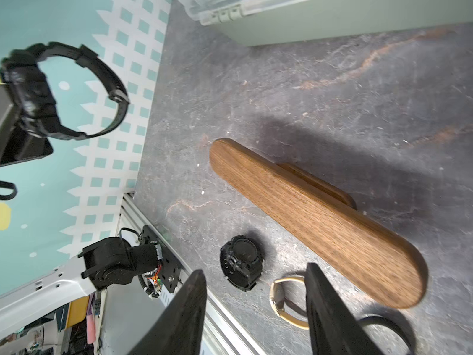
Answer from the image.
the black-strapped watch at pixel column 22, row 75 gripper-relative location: Left: 0.18 m, up: 0.08 m and forward: 0.11 m.
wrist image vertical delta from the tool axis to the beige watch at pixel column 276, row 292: Down: 0.18 m.
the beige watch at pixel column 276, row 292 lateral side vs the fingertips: Right.
